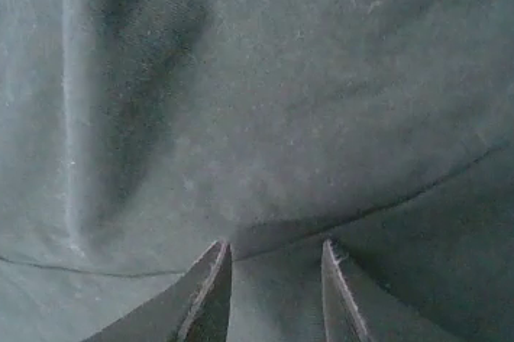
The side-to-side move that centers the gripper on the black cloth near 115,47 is 4.4 centimetres left.
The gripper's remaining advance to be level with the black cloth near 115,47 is 4.5 centimetres.
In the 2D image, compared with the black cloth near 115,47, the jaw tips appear lower.
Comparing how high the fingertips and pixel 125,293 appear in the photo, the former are higher.
